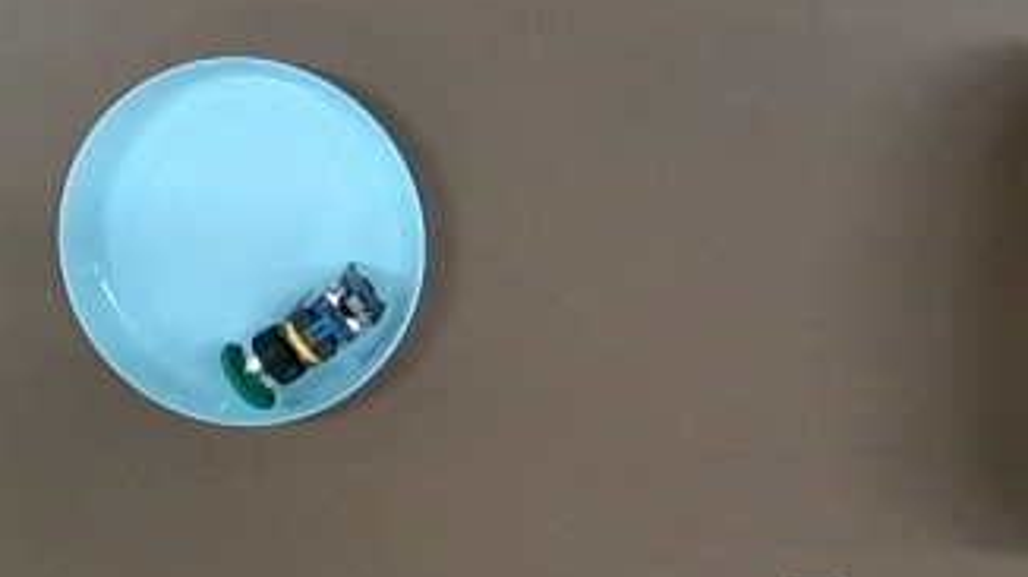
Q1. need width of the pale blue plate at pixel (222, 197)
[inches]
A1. 7.2

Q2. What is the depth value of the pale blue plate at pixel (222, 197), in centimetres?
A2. 62.1

